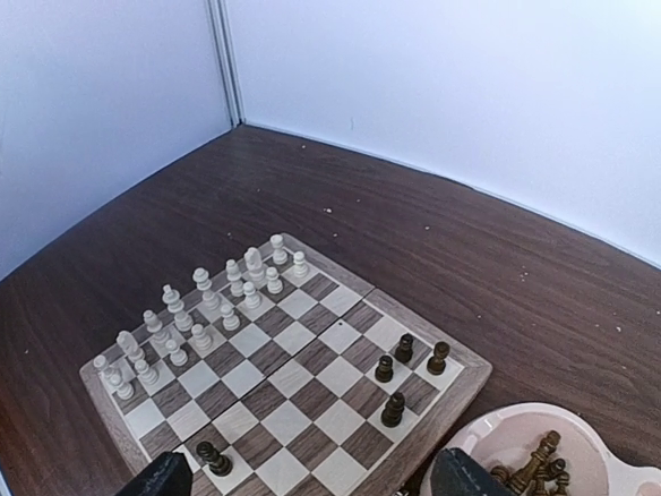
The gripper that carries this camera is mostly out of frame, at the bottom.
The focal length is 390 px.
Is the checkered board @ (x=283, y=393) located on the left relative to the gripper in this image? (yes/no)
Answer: Yes
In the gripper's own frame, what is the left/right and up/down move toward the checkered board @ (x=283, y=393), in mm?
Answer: Left 21 mm, then down 134 mm
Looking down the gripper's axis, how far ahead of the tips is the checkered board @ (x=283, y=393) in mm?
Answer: ~181 mm
